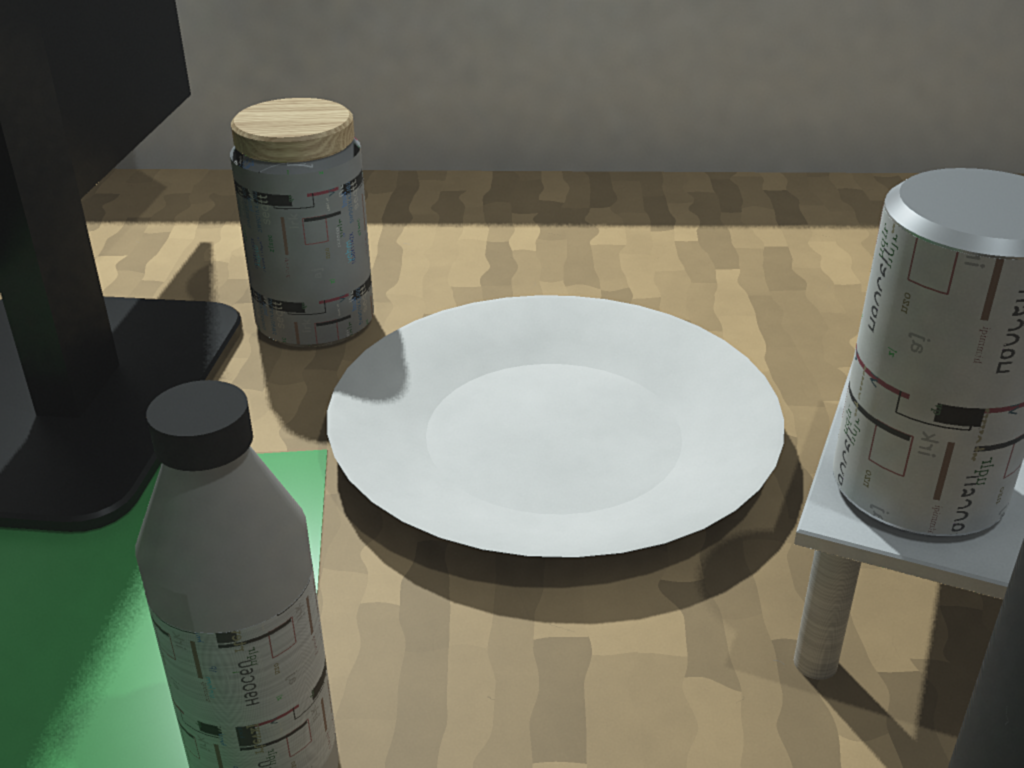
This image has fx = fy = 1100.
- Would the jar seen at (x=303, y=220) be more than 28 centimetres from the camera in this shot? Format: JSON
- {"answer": true}
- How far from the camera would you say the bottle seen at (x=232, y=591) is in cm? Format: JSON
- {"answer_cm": 34.1}
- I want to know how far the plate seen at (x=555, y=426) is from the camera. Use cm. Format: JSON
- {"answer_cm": 61.1}
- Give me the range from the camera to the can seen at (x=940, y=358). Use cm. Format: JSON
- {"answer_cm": 36.8}
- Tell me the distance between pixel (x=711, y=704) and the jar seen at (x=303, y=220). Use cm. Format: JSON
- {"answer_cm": 35.4}
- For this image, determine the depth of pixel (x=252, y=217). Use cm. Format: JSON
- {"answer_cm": 64.3}
